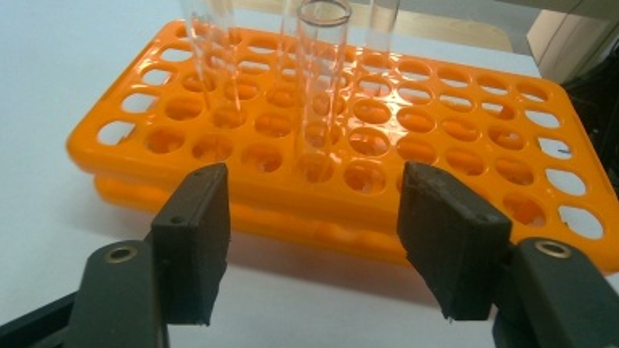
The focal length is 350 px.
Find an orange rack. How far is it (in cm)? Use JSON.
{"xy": [476, 121], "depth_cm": 17.7}
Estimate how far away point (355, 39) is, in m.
0.311
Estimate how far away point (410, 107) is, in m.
0.181
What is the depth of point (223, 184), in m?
0.097
